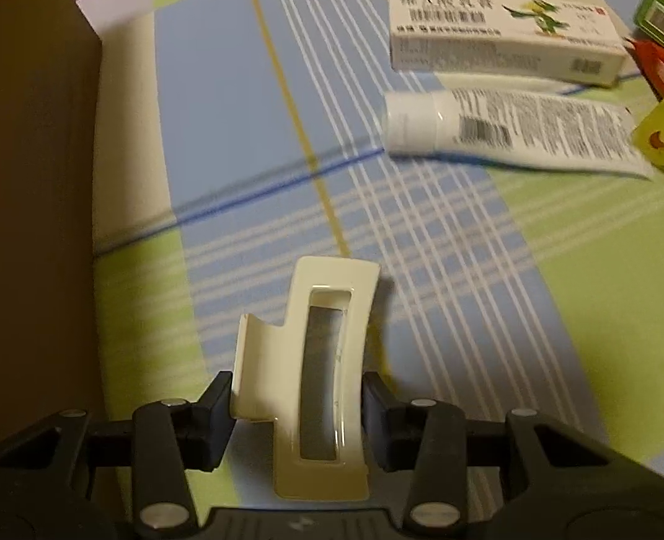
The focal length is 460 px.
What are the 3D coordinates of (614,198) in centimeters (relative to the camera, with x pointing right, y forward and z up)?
(13.5, 18.8, 3.3)

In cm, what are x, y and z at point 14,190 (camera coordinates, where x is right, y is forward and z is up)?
(-12.4, 14.9, 3.2)

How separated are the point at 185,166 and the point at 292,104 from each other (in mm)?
63

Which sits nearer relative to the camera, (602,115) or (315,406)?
(315,406)

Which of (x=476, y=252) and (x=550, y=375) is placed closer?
(x=550, y=375)

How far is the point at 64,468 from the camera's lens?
0.211 feet

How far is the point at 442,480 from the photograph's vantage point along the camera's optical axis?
6.9 cm

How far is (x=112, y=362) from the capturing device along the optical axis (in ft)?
0.625

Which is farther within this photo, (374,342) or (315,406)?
(374,342)

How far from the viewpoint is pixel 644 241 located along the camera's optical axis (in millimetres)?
179

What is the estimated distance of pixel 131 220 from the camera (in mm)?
213

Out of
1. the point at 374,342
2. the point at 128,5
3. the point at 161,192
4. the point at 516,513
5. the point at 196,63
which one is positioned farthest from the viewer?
the point at 128,5

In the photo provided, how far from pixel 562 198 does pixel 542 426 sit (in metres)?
0.140

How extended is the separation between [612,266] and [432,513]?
0.165 m

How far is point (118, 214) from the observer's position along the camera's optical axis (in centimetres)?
21.6

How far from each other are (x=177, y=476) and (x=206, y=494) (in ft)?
0.374

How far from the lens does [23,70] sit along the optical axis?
0.162 metres

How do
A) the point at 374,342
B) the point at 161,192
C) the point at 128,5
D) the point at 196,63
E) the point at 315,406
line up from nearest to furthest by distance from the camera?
1. the point at 315,406
2. the point at 374,342
3. the point at 161,192
4. the point at 196,63
5. the point at 128,5

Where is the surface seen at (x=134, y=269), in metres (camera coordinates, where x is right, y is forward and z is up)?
(-0.093, 0.205, 0.001)

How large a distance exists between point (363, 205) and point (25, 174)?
14.7 centimetres

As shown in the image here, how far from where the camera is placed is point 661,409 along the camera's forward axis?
0.153 meters

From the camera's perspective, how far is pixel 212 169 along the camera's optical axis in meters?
0.217

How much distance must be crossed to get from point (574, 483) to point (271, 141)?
19.6 centimetres
